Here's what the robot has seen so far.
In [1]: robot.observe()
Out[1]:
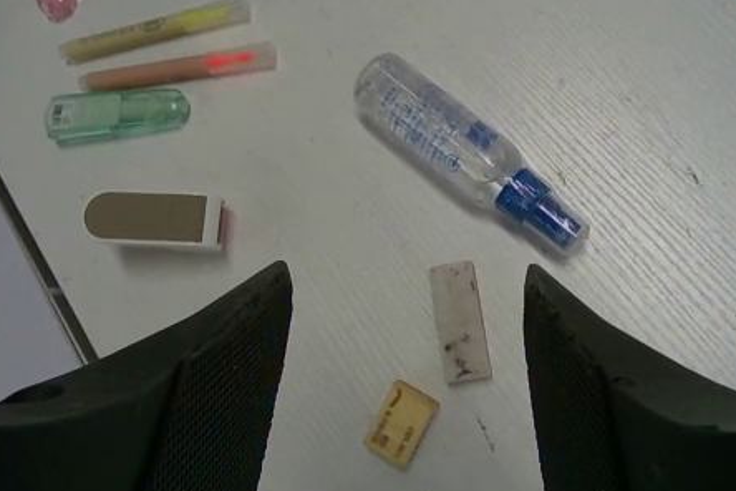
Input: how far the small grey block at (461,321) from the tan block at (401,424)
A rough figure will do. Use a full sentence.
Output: The vector from the small grey block at (461,321) to the tan block at (401,424) has a length of 5 cm.
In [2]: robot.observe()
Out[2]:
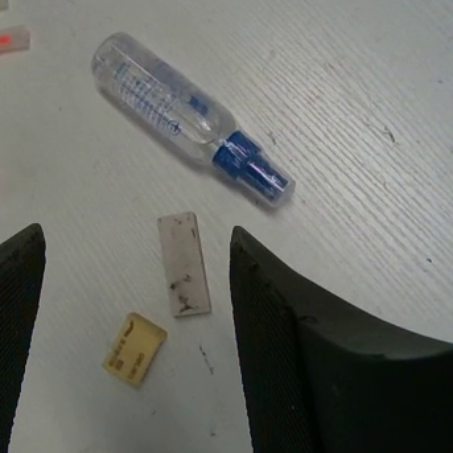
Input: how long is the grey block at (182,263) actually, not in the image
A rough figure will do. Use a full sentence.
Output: The longest visible dimension of the grey block at (182,263) is 5 cm.
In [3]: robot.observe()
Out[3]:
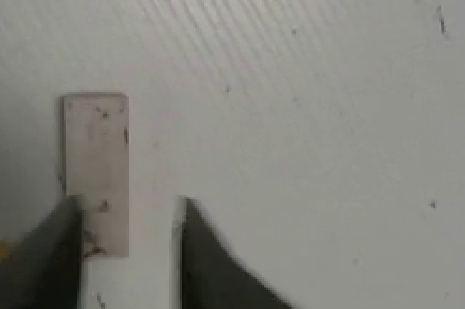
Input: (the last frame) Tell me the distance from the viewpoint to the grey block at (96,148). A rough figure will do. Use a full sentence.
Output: The grey block at (96,148) appears at a camera distance of 23 cm.
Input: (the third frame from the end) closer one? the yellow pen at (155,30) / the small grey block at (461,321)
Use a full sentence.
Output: Of the yellow pen at (155,30) and the small grey block at (461,321), the shallower in depth is the small grey block.
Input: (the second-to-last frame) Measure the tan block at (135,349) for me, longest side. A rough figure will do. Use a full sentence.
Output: Measured along its longest side, the tan block at (135,349) is about 3 cm.
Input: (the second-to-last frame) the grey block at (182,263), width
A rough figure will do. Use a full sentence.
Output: A gripper closing on the grey block at (182,263) needs an opening of about 2 cm.
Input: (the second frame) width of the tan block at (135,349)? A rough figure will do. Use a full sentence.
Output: The true width of the tan block at (135,349) is 2 cm.
